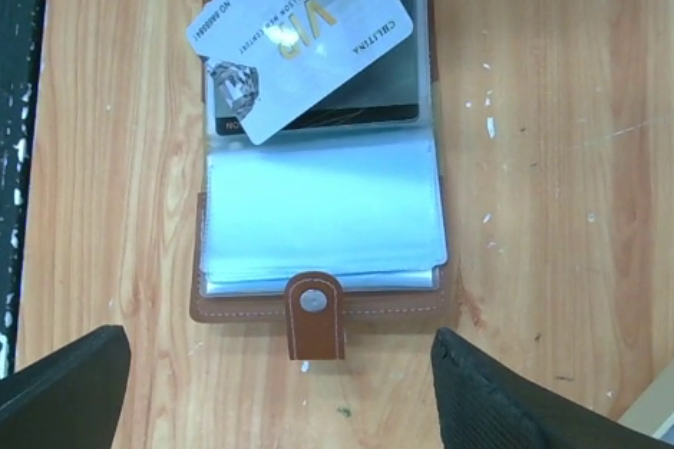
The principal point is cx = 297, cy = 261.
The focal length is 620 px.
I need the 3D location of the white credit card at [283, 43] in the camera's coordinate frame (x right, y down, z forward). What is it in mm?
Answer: -5, -78, 221
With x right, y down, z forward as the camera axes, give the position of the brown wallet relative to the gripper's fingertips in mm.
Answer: 12, 4, 77
